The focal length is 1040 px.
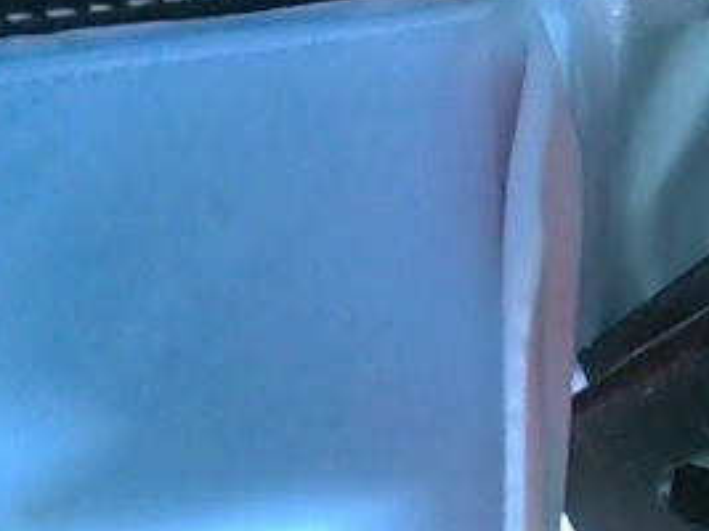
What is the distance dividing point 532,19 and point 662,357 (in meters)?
0.04

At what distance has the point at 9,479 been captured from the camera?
0.10 metres

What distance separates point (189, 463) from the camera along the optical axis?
106mm

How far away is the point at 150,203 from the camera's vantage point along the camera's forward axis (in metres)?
0.10

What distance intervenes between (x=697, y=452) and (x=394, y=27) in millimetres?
48

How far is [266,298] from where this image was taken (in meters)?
0.10

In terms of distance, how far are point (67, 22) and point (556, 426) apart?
0.199 feet

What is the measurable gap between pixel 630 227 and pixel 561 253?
0.01m

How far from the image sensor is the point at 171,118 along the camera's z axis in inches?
3.67

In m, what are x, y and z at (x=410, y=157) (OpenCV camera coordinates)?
(0.006, -0.010, 0.101)

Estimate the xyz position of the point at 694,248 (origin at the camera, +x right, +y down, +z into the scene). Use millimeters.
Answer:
(39, -2, 115)

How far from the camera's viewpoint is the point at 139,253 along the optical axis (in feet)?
0.32

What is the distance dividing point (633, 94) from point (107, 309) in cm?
5.6

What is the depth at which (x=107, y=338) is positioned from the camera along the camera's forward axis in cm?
9.9

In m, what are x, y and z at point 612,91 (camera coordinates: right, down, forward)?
(0.027, -0.018, 0.105)

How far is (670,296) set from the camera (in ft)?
0.34

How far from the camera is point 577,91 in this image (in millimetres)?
104
